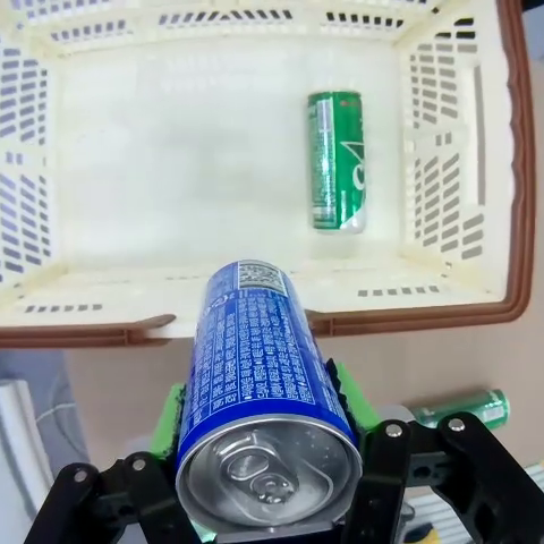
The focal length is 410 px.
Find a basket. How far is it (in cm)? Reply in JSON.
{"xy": [516, 170], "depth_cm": 21.9}
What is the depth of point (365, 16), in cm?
30.3
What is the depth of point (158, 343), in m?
0.230
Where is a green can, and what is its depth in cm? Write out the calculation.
Location: (337, 162)
Edges: (310, 163), (364, 161)
Span in the image = sqrt((364 - 310)^2 + (163 - 161)^2) = 54 px
Actual span: about 5.0 cm
Distance from the camera = focal length * actual span / span in the image = 410 * 5.0 / 54 = 38.0 cm
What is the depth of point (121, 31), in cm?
30.7
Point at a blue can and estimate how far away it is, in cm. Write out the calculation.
Location: (255, 353)
Edges: (182, 408), (334, 390)
Span in the image = sqrt((334 - 182)^2 + (408 - 390)^2) = 153 px
Actual span: about 4.4 cm
Distance from the camera = focal length * actual span / span in the image = 410 * 4.4 / 153 = 11.8 cm
